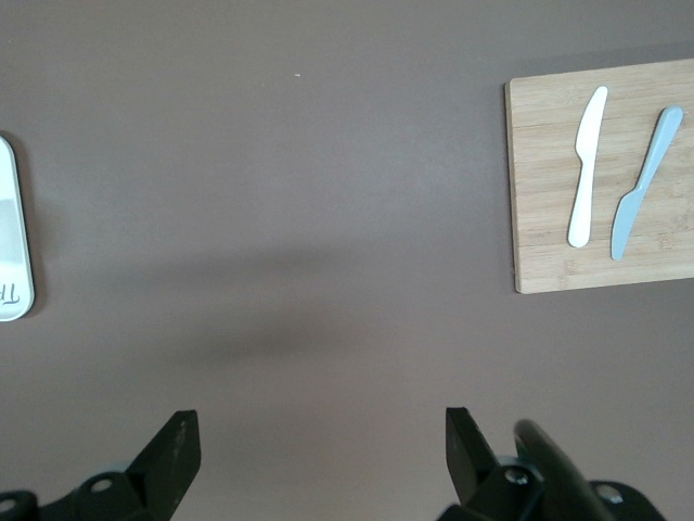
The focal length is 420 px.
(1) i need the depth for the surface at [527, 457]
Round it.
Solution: Depth: 0.13 metres.
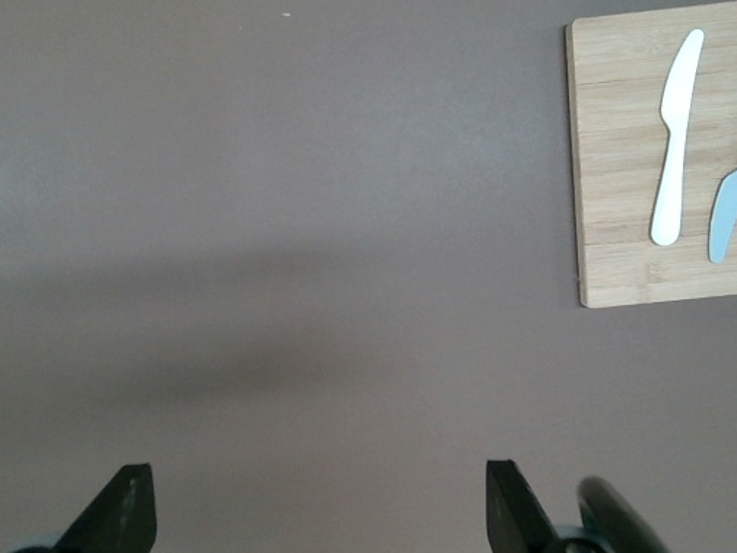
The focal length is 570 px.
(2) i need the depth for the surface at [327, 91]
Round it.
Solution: Depth: 0.46 metres.
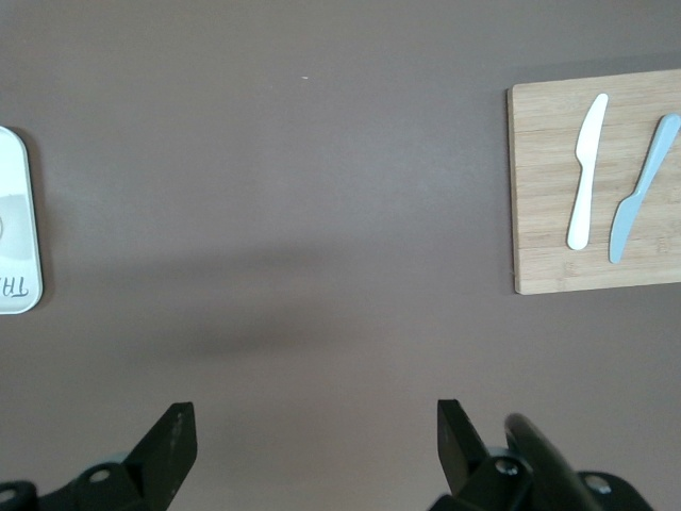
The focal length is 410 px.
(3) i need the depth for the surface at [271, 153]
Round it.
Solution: Depth: 0.47 metres.
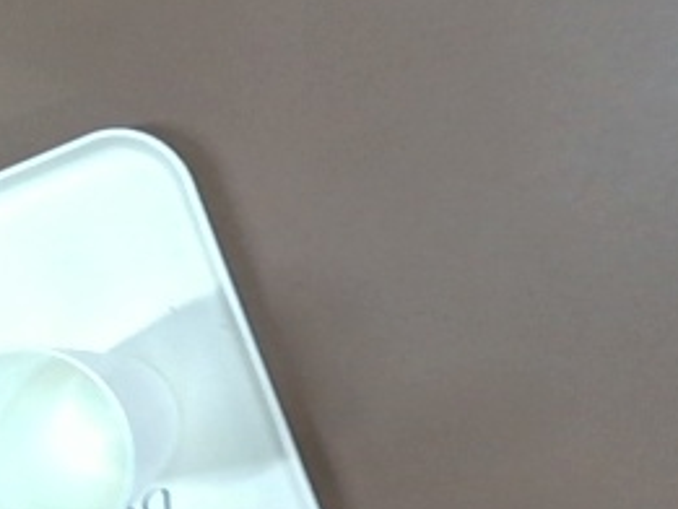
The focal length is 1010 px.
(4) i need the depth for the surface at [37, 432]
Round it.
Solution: Depth: 0.42 metres.
